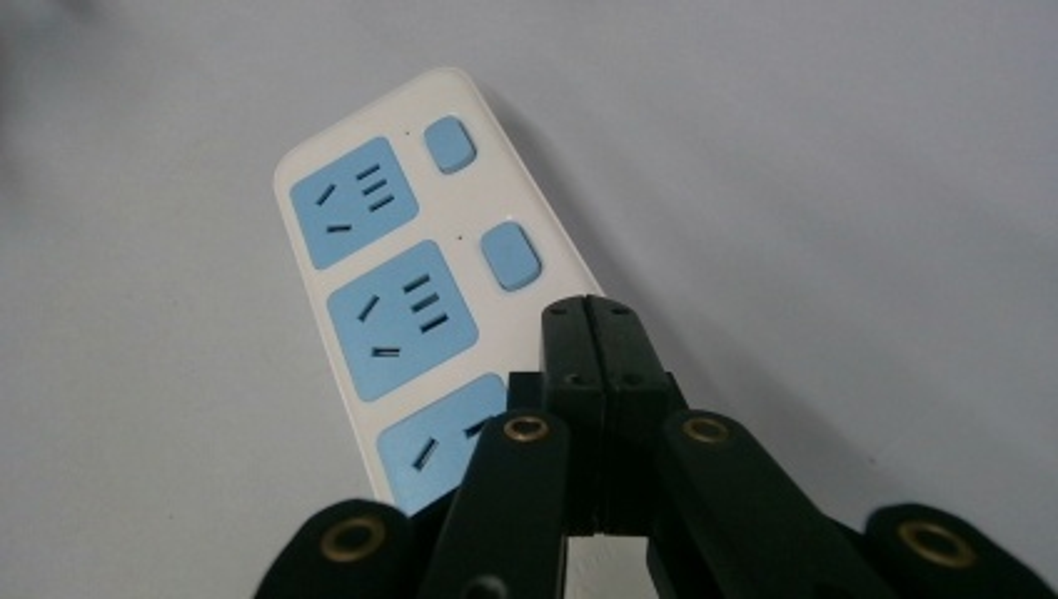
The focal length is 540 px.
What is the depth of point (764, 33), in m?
0.180
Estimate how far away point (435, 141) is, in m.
0.157
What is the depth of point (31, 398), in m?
0.198
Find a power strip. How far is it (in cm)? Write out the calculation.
Pixel: (435, 250)
Endpoints: (328, 346), (550, 212)
Apparent size = √((550 − 328)² + (346 − 212)²) = 259 px
Actual size ≈ 6.8 cm
Distance from the camera = focal length × actual size / apparent size = 540 × 6.8 / 259 = 14.2 cm
